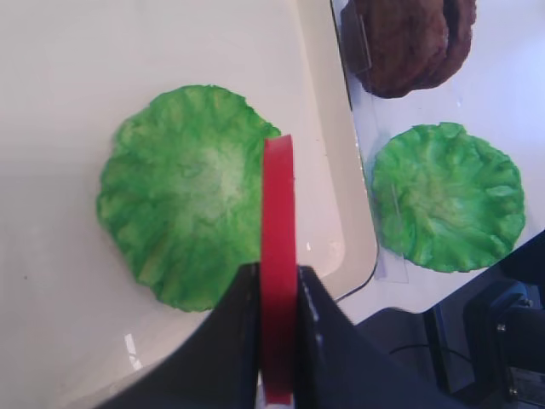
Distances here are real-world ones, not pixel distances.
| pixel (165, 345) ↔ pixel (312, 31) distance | 23.1 centimeters |
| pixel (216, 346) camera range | 7.6 centimeters |
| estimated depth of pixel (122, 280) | 22.0 centimeters |
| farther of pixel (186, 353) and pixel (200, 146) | Pixel (200, 146) |
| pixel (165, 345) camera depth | 23.0 centimeters |
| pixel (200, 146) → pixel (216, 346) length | 16.7 centimeters |
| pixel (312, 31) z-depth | 30.6 centimeters |
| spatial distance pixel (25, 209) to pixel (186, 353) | 16.0 centimeters |
